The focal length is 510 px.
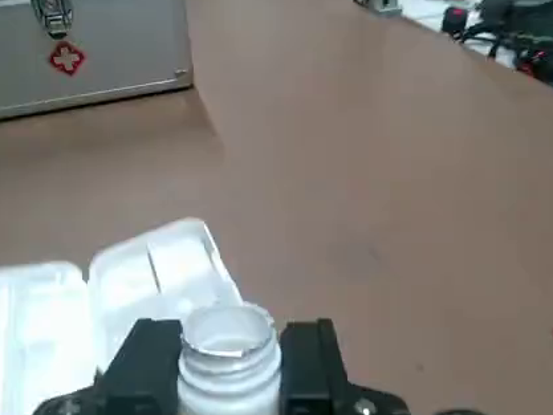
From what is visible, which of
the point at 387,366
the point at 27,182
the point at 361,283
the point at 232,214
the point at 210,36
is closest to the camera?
the point at 387,366

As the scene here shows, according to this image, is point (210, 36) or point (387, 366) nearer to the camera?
point (387, 366)

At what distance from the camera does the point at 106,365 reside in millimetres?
250

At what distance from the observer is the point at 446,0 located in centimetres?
82.6

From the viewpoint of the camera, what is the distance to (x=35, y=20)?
0.459m

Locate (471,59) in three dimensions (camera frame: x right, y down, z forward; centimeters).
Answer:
(22.7, -17.4, 59.4)

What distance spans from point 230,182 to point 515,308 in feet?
0.717

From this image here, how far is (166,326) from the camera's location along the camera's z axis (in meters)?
0.142

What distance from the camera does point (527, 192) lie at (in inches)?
14.90

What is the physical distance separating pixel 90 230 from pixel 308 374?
279 millimetres

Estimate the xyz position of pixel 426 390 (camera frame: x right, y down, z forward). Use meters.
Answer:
(0.072, 0.088, 0.251)

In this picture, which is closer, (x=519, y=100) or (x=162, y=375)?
(x=162, y=375)

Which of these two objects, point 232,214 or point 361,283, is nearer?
point 361,283

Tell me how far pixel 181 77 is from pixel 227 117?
0.278ft

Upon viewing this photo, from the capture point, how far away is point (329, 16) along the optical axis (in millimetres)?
756

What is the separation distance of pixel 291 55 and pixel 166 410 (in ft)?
1.858

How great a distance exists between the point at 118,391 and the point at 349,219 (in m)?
0.266

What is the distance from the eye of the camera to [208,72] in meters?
0.594

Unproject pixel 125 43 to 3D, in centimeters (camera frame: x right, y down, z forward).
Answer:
(-15.0, -16.4, 49.9)

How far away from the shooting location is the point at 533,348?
0.881ft

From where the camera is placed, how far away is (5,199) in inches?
15.62

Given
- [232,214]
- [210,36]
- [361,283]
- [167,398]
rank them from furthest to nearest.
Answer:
[210,36]
[232,214]
[361,283]
[167,398]

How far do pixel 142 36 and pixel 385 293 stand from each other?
35.6 centimetres
